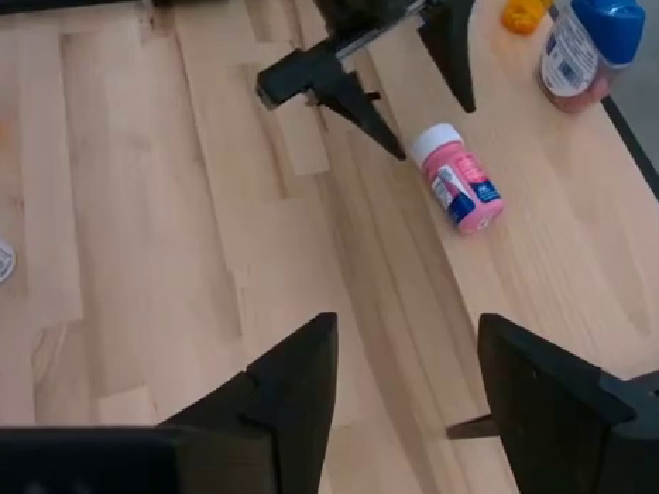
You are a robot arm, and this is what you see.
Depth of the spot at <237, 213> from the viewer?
Around 0.504 m.
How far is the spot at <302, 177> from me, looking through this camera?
Around 0.526 m.
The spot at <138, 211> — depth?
0.501 m.
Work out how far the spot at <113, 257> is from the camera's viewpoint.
Somewhere near 0.479 m.
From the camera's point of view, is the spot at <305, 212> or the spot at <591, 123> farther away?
Probably the spot at <305, 212>.
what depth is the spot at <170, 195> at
About 0.509 m.
